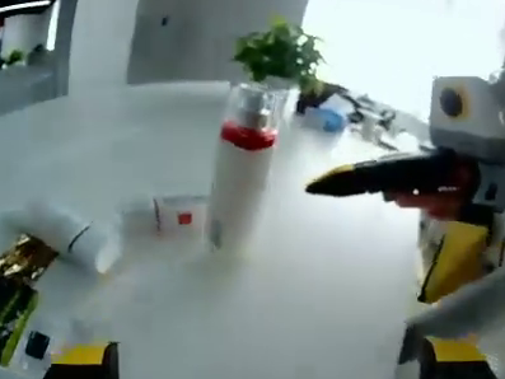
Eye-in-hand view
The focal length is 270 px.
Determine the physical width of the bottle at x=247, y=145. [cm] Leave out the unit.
4.2
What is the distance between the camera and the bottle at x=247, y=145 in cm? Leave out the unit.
19.5
